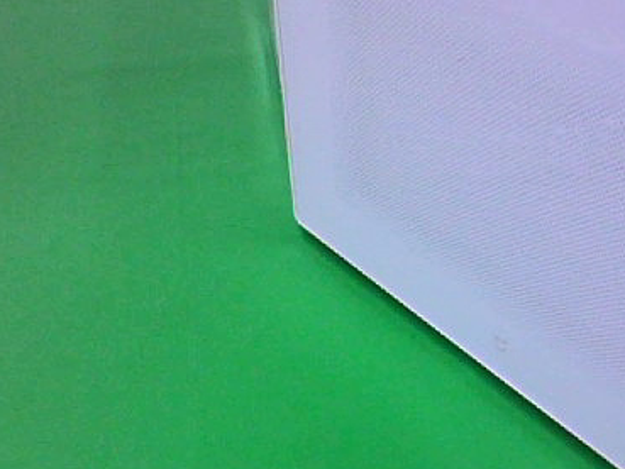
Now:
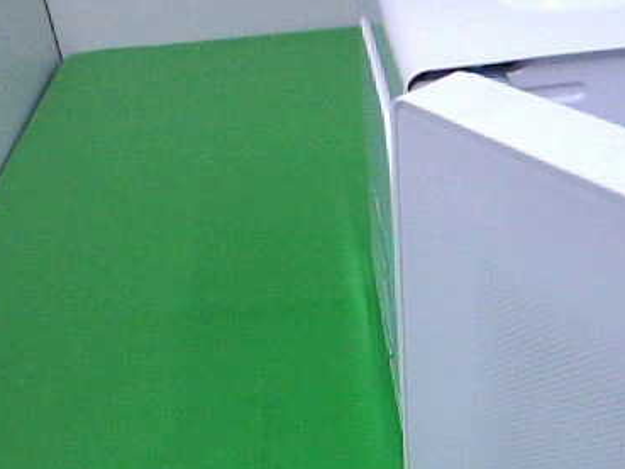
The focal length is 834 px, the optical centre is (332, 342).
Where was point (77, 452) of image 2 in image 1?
[17, 176]
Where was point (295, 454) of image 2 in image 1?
[205, 171]
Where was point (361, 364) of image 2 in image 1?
[260, 106]
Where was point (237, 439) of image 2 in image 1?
[156, 162]
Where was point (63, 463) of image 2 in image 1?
[6, 184]
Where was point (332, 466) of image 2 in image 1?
[236, 178]
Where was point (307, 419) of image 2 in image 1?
[214, 146]
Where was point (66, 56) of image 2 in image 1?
out of view
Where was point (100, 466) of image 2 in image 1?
[39, 185]
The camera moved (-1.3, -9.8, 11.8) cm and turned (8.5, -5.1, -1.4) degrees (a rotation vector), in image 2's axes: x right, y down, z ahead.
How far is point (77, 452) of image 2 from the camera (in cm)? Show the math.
Match in image 1: (17, 176)
Lens distortion: small
With the camera's turn undone = (17, 176) rotated by (-8.5, 5.1, 1.4) degrees = (107, 298)
Parallax in y = 298 - 452 = -154 px
Pixels from centre = 298 - 342 = -44 px
Depth = (focal length * move down - pixels from centre * move ahead) / parallax = (834 * (-9.8) - (-44) * 11.8) / (-154) = (-8173.2 - (-519.2)) / (-154) = -7654 / (-154) = 49.7 cm
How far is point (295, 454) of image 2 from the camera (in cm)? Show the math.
Match in image 1: (205, 171)
Lens distortion: small
With the camera's turn undone = (205, 171) rotated by (-8.5, 5.1, 1.4) degrees = (285, 296)
Parallax in y = 296 - 454 = -158 px
Pixels from centre = 296 - 342 = -46 px
Depth = (focal length * move down - pixels from centre * move ahead) / parallax = (834 * (-9.8) - (-46) * 11.8) / (-158) = (-8173.2 - (-542.8)) / (-158) = -7630.4 / (-158) = 48.3 cm
